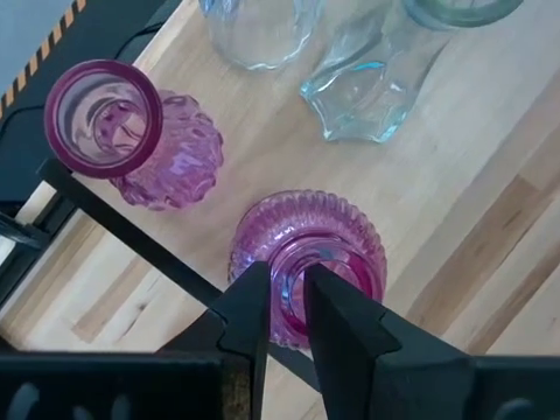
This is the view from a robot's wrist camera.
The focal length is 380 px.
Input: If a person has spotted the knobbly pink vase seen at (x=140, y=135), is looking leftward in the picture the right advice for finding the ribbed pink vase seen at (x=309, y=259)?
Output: No
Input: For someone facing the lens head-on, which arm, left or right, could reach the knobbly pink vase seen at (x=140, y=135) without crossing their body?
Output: Right
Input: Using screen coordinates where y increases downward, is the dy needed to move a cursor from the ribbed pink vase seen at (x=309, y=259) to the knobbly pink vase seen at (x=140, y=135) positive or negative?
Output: Negative
